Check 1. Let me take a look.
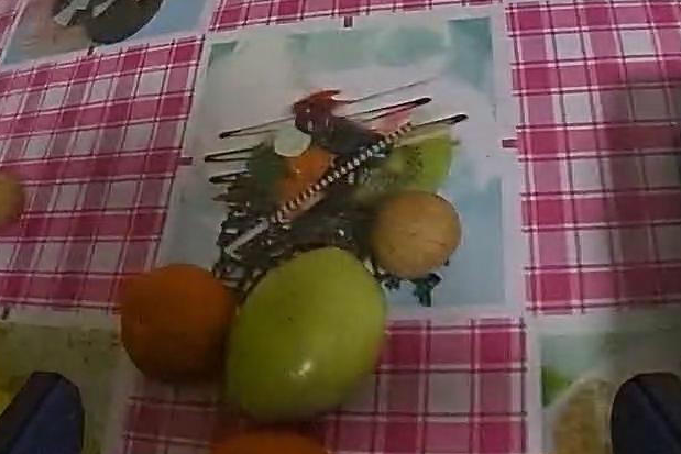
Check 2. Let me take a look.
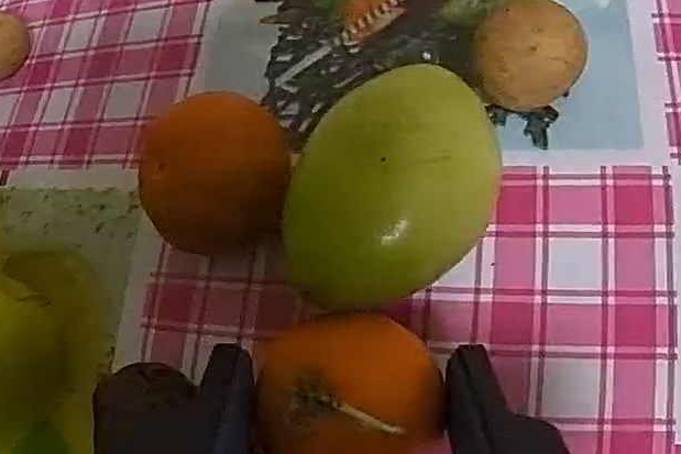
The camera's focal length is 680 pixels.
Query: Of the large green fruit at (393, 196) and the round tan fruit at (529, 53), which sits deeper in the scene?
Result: The round tan fruit
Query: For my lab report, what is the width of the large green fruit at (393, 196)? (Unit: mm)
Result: Approximately 49 mm
